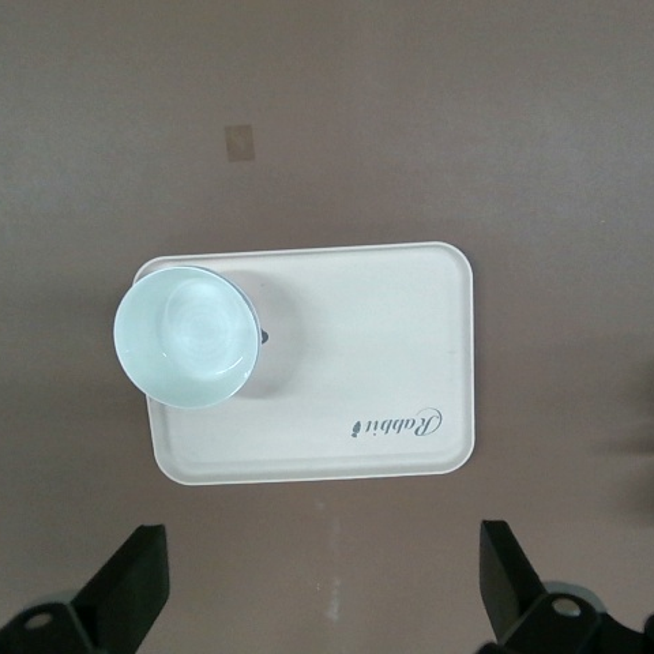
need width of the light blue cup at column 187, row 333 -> Roughly 119 millimetres.
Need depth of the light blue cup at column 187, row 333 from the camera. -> Roughly 477 millimetres.
